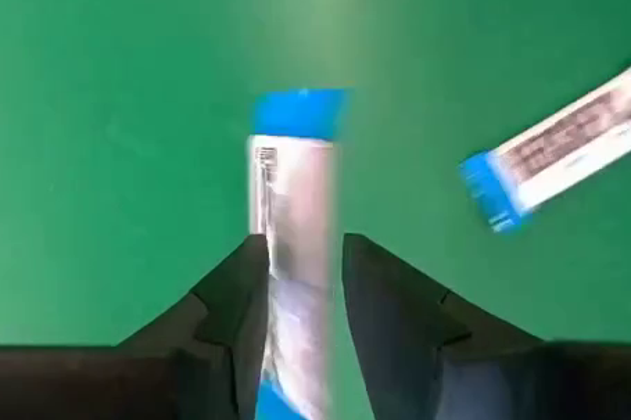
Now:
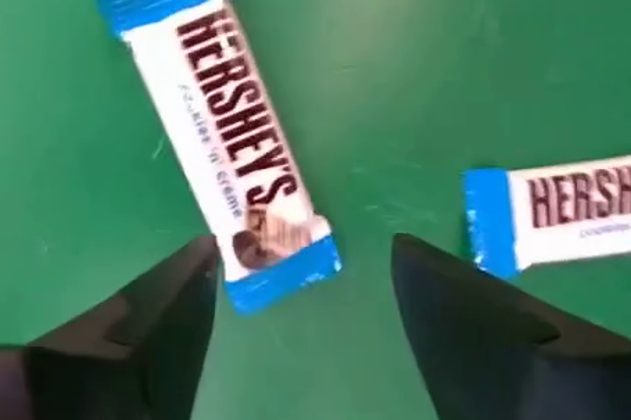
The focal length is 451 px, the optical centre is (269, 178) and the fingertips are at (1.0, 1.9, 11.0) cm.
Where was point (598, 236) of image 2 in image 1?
[574, 166]
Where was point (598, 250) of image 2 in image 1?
[574, 178]
